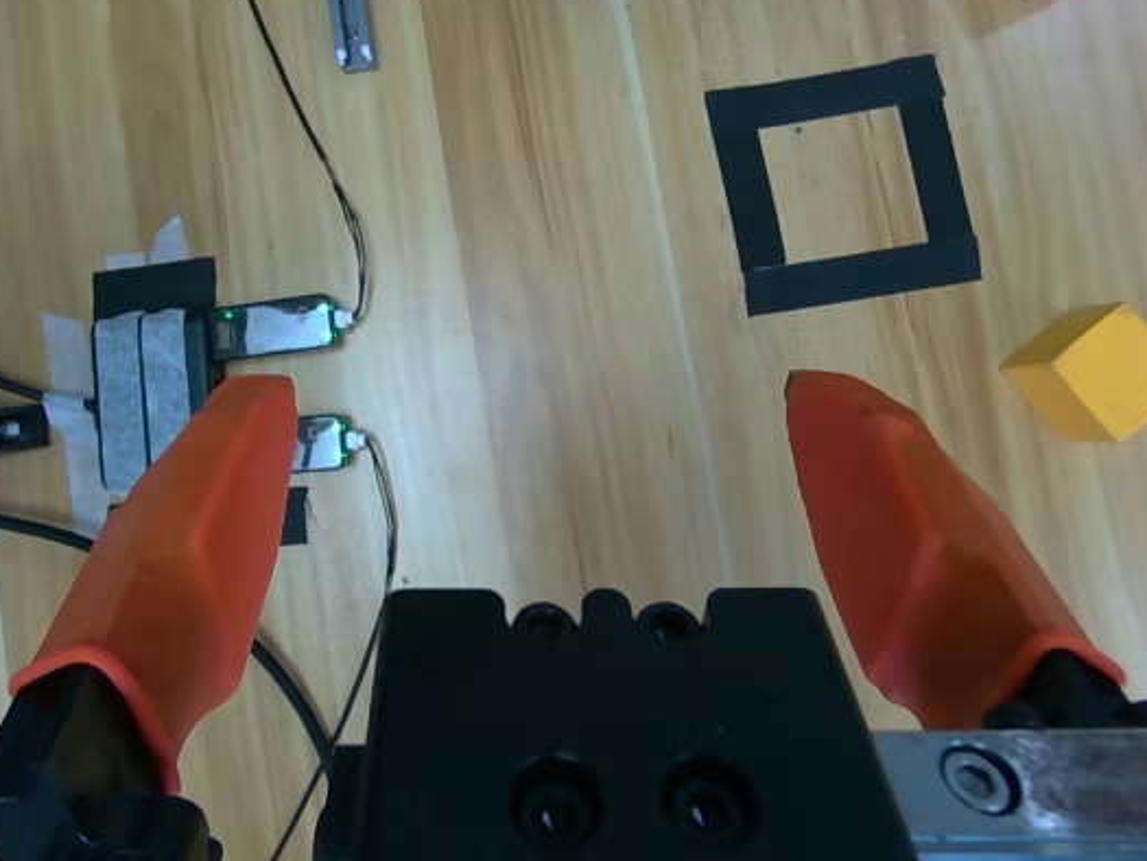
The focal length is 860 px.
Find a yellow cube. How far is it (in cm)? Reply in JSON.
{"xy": [1100, 374], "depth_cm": 32.5}
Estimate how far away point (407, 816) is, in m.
0.063
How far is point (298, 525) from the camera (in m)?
0.371
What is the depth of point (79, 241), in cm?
38.5
